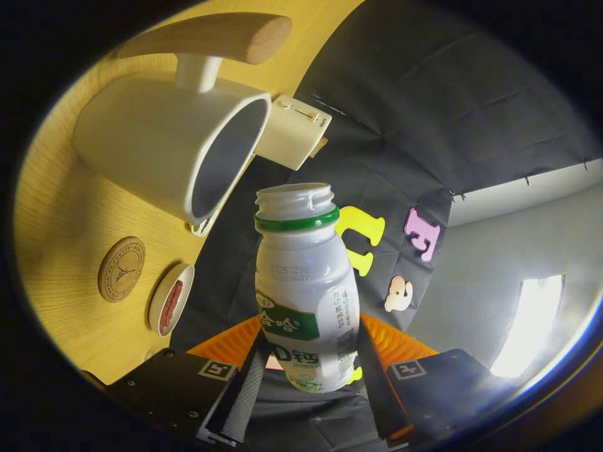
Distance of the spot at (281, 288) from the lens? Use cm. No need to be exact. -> Approximately 9 cm
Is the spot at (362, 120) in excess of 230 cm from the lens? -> Nope
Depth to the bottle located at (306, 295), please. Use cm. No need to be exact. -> Approximately 8 cm
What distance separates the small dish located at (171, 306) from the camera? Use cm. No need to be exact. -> Approximately 34 cm
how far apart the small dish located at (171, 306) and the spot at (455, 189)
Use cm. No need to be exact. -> Approximately 203 cm
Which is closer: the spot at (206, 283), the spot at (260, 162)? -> The spot at (206, 283)
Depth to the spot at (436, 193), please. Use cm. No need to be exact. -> Approximately 142 cm
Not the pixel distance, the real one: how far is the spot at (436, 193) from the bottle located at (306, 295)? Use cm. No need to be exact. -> Approximately 177 cm
